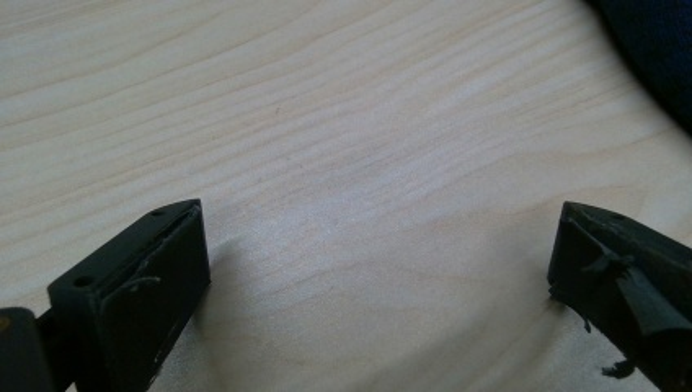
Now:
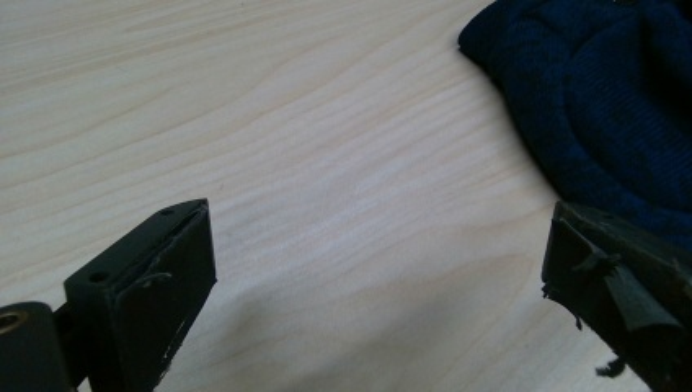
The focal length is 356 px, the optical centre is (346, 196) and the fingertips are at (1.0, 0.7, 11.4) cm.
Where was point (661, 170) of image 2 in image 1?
out of view
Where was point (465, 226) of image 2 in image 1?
[559, 153]
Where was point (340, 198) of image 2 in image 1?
[409, 121]
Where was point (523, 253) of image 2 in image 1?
[631, 185]
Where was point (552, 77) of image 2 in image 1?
out of view
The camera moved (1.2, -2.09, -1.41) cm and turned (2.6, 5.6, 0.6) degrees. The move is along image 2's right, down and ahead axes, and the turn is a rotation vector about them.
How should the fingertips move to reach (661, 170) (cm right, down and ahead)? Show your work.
Same point in image 1: out of view, so can't triangulate
Estimated depth ≈ 13.2 cm
Right of the camera ≈ 11.9 cm
Down from the camera ≈ -1.0 cm
Offset = (right, down, depth) − fingertips = (11.9, -1.0, 13.2) − (1.0, 0.7, 11.4) = (10.9, -1.7, 1.8) cm
If I closed now, would that point be between the fingertips? no
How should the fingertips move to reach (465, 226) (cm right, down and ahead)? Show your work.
Same point in image 1: (559, 153)
Lens distortion: small
With the camera's turn undone = (559, 153) rotated by (-2.6, -5.6, -0.6) degrees = (513, 169)
Shift in y = 169 − 226 = -57 px
Pixels from centre = 169 − 196 = -27 px
Depth = (focal length × move down − pixels from centre × move ahead) / shift = (356 × (-2.09) − (-27) × (-1.41)) / (-57) = (-744.04 − 38.07) / (-57) = -782.11 / (-57) = 13.7 cm
Right of the camera = (x − centre x) × depth / focal length = (465 − 346) × 13.7 / 356 = 4.6 cm
Down from the camera = (y − centre y) × depth / focal length = (226 − 196) × 13.7 / 356 = 1.2 cm
Offset = (right, down, depth) − fingertips = (4.6, 1.2, 13.7) − (1.0, 0.7, 11.4) = (3.6, 0.5, 2.3) cm
If I closed now, would that point be between the fingertips? no
